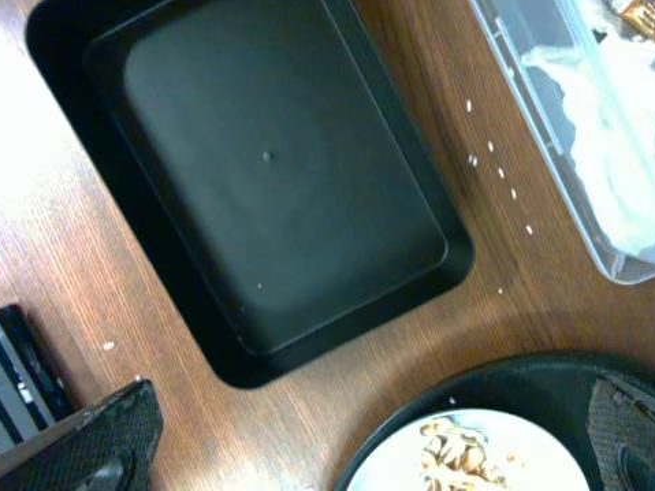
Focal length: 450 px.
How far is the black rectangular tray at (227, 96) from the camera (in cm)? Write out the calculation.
Physical span ≈ 19.6 cm
Edge pixels: (122, 209), (385, 74)
Span in pixels = √((385 − 122)² + (209 − 74)²) = 296 px
Depth = focal length × physical span / span in pixels = 450 × 19.6 / 296 = 29.8 cm
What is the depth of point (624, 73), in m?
0.287
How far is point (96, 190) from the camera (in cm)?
31.2
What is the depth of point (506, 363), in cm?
32.3
